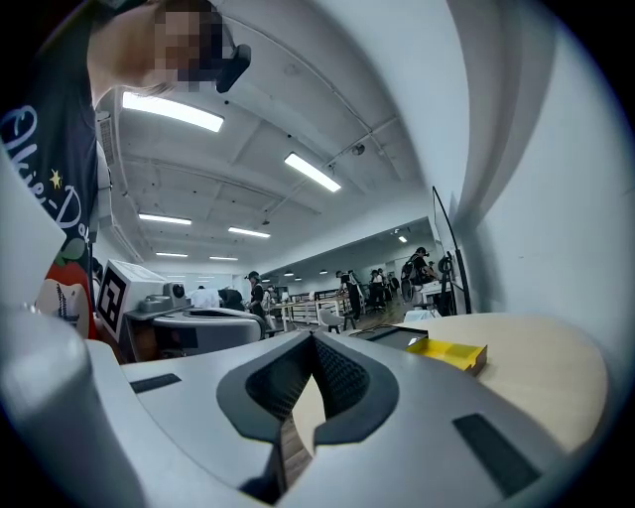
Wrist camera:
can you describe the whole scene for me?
a grey gripper with dark textured jaws fills the bottom of the view, next to a pale wooden tabletop with a yellow tray-like object on it. a person in a dark printed shirt leans in from the left, near a white box with a black square marker. behind them is a large white room with strip lights on the ceiling and several people standing around.
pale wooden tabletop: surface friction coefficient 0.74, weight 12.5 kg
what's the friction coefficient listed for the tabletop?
the tabletop's friction coefficient is listed as 0.74.
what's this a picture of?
a wide fisheye view from a gripper in a big white room, with a person leaning in at the left and other people in the background.
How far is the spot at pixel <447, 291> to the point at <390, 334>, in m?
2.45
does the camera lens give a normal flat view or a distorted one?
distorted, fisheye-style
